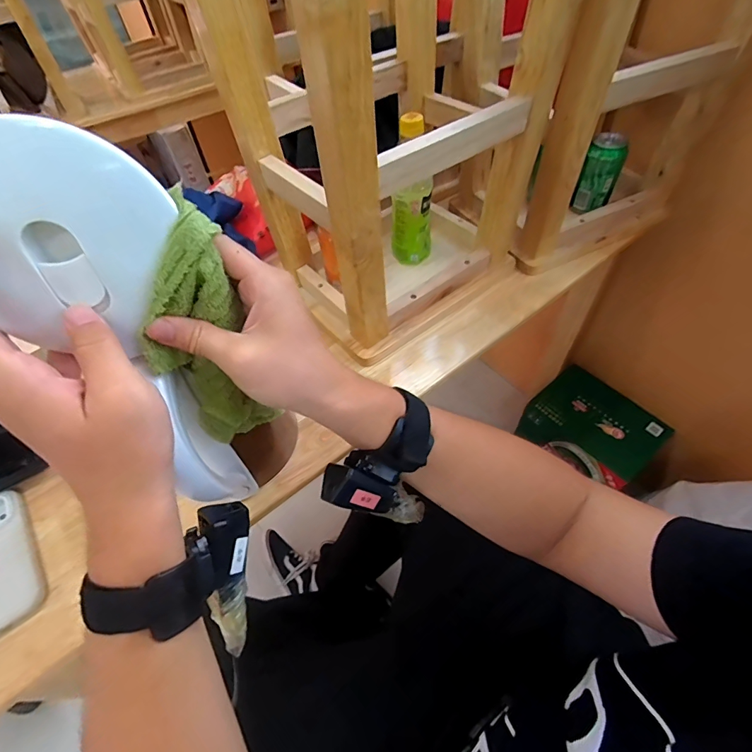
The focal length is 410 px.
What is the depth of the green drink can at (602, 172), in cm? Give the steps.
Opposite edges: (614, 132), (586, 213)
Actual size ≈ 14.1 cm
Size in the image = √((614 − 586)² + (213 − 132)²) = 86 px
Distance from the camera = focal length × actual size ÷ size in the image = 410 × 14.1 ÷ 86 = 67.2 cm
